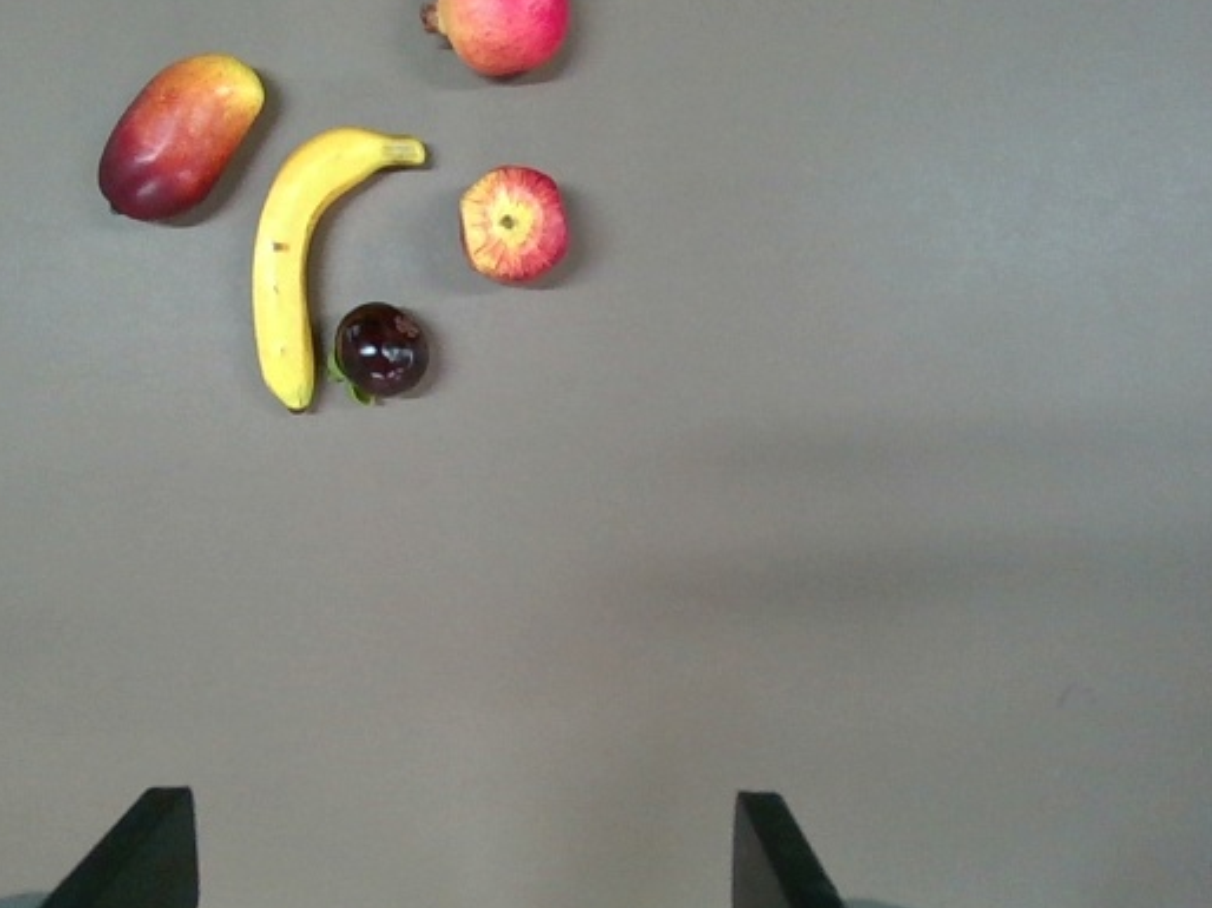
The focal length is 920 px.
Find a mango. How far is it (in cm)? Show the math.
Pixel: (175, 140)
Opposite edges: (126, 213), (230, 56)
Apparent size = √((230 − 126)² + (213 − 56)²) = 188 px
Real size ≈ 11.7 cm
Depth = focal length × real size ÷ apparent size = 920 × 11.7 ÷ 188 = 57.3 cm
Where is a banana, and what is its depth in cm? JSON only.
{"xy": [333, 163], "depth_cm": 57.2}
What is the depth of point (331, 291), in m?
0.616
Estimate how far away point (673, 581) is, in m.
0.640
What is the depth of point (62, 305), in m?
0.624
